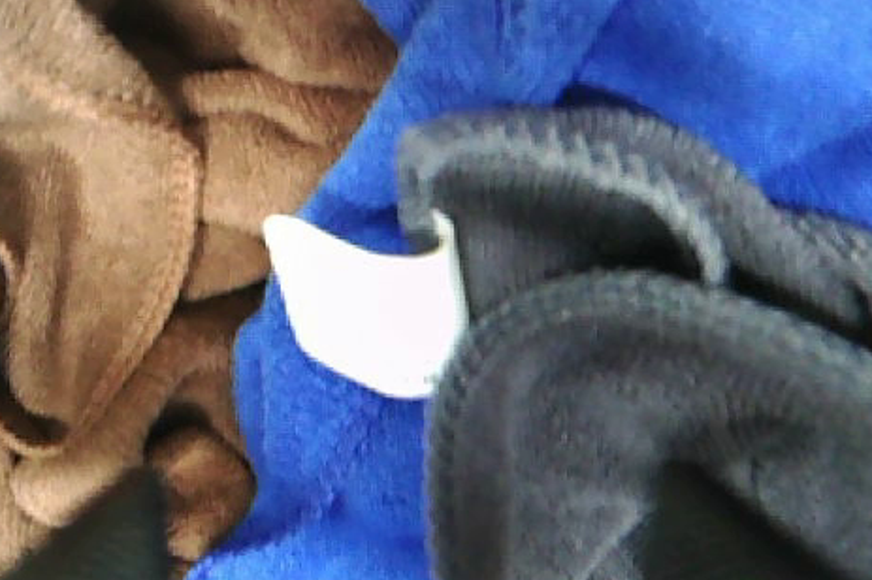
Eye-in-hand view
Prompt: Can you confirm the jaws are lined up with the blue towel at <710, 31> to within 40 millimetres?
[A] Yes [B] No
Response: B

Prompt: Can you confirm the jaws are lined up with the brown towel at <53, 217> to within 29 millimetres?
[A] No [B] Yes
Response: A

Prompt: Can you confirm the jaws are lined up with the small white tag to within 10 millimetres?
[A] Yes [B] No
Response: B

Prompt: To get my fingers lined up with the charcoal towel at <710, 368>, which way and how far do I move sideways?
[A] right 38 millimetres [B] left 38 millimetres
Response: A

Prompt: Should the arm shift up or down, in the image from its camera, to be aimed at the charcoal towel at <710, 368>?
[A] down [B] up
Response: B

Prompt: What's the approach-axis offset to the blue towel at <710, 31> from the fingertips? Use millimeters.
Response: 10 millimetres

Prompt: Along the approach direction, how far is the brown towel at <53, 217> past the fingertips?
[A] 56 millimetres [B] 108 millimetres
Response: A

